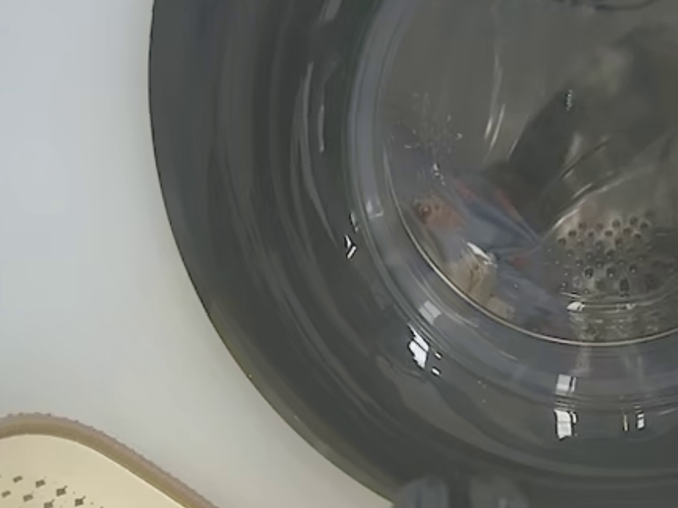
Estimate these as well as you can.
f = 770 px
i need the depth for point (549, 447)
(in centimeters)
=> 45.4 centimeters
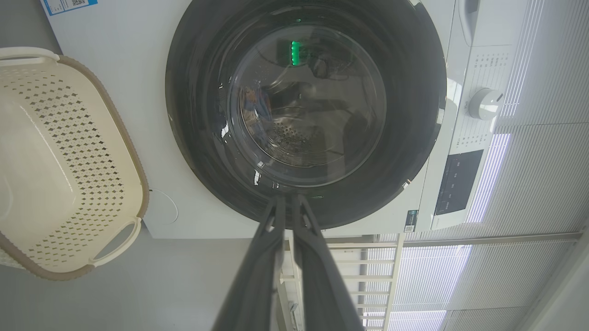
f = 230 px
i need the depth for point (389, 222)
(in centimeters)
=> 50.5 centimeters
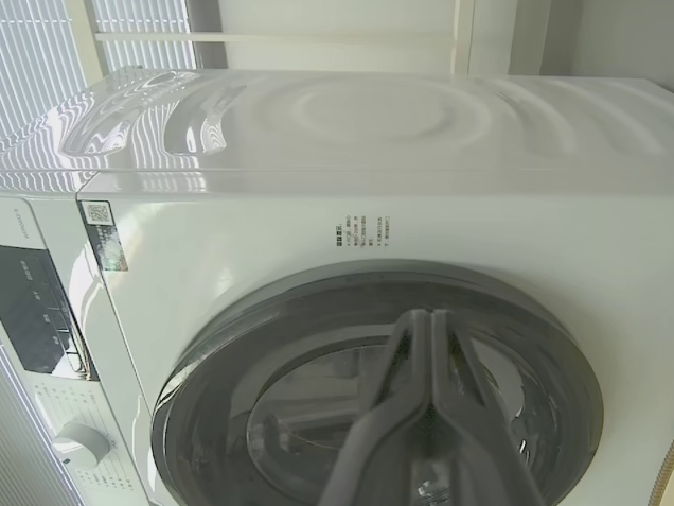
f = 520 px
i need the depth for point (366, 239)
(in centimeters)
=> 44.4 centimeters
